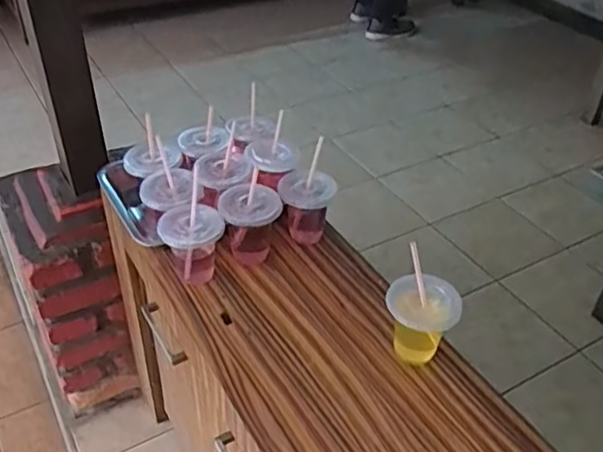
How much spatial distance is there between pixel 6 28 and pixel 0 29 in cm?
5.9

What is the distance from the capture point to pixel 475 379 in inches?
31.14

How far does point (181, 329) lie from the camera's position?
0.886m

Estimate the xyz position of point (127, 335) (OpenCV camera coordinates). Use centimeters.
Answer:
(-36.9, 23.3, 132.3)

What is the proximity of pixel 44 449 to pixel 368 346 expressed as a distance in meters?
0.978

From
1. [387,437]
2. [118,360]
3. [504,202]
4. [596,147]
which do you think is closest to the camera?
[387,437]

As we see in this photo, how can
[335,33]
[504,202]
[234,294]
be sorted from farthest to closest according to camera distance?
[335,33] > [504,202] > [234,294]

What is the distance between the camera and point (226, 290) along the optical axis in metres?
0.895

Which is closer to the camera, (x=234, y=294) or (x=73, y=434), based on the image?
(x=234, y=294)

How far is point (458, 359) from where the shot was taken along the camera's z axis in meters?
0.808

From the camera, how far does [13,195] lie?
3.898 feet

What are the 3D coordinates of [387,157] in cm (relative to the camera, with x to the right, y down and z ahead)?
(30.4, -24.4, 219.7)

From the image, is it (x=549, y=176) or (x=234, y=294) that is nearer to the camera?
(x=234, y=294)

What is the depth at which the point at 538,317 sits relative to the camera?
1.703m

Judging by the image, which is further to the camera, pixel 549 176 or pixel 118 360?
pixel 549 176

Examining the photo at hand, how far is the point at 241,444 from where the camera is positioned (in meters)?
0.772

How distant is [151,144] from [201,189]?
0.142 meters

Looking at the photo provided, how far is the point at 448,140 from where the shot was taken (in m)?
2.262

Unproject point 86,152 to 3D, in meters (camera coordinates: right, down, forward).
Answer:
(-0.429, -0.147, 1.239)

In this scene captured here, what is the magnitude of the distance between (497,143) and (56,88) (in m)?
1.608

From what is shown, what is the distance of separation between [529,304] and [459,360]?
1029 millimetres

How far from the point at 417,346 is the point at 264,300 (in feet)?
0.745

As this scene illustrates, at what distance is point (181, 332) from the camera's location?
0.889 meters
